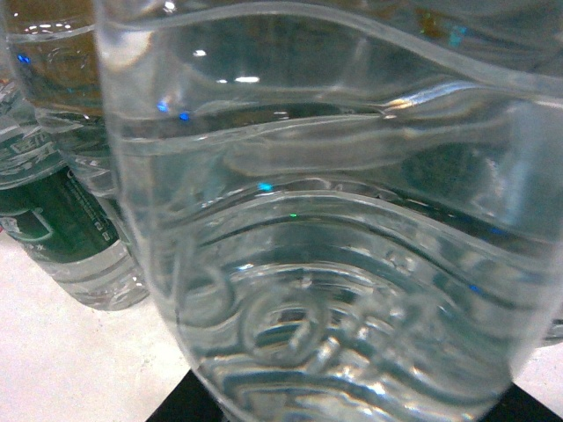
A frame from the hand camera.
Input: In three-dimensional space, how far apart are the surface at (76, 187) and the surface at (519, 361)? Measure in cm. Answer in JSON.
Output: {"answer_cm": 23.8}
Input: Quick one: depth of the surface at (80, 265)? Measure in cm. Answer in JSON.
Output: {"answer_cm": 19.1}
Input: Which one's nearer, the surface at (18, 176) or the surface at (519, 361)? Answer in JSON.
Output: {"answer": "surface at (18, 176)"}
